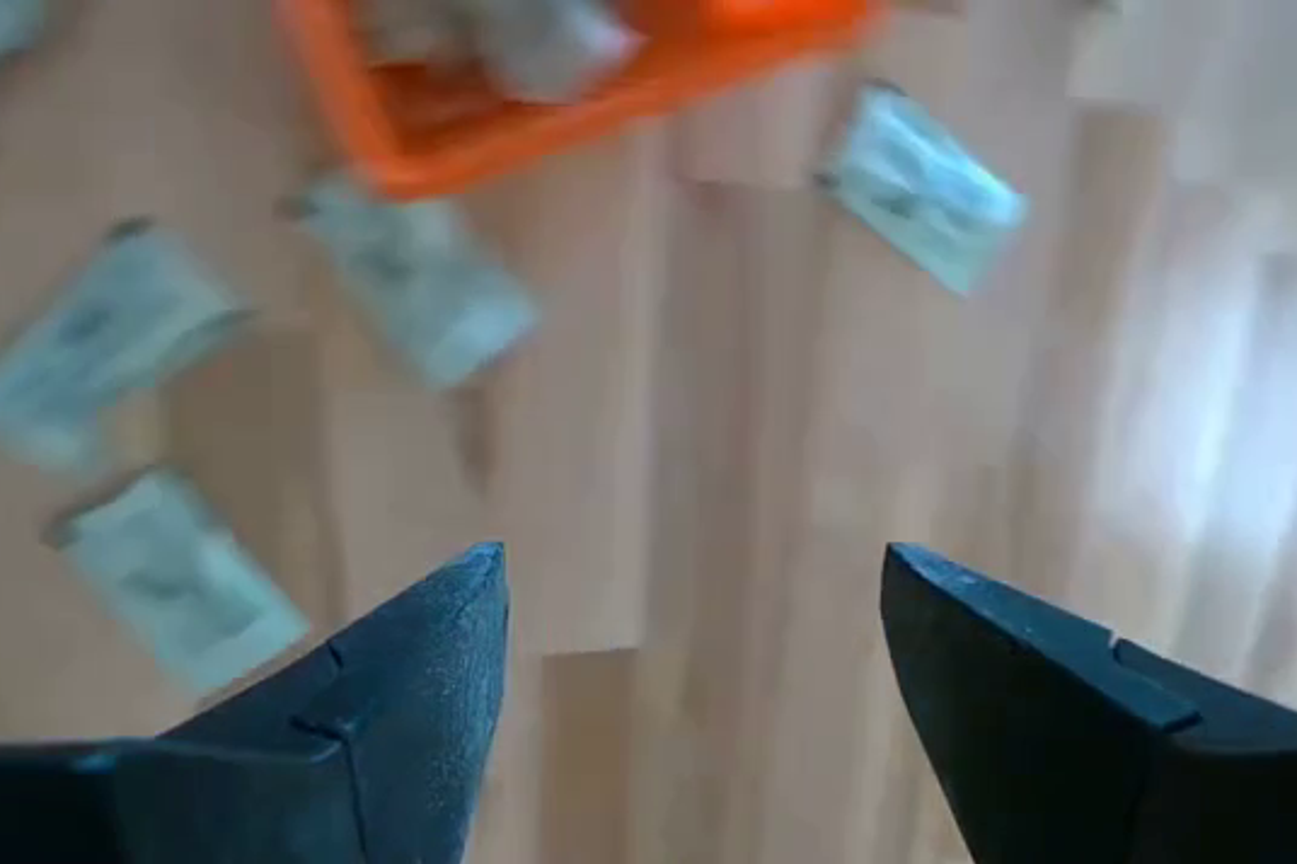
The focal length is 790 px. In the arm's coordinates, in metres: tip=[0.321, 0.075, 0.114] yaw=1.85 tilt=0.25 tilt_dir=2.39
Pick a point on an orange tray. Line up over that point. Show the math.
Orange tray: at (509, 131)
Going straight down, the gripper lands at: (577, 405)
Offset right in the picture ≈ -0.021 m
Offset up in the picture ≈ 0.065 m
Picture right, in the arm's axes = (cos(yaw), sin(yaw)) = (cos(1.85), sin(1.85)) = (-0.276, 0.961)
Picture up, in the arm's axes = (-sin(yaw), cos(yaw)) = (-0.961, -0.276)
Move = offset right × picture right + offset up × picture up = -0.021 × (-0.276, 0.961) + 0.065 × (-0.961, -0.276) = (-0.057, -0.038) m
New position = tip + move = (0.321, 0.075) + (-0.057, -0.038) = (0.264, 0.037) m
Length of the move = √((-0.057)² + (-0.038)²) = 0.069 m
Already lined up (within 0.02 m)? 0.069 ≥ 0.02, so no
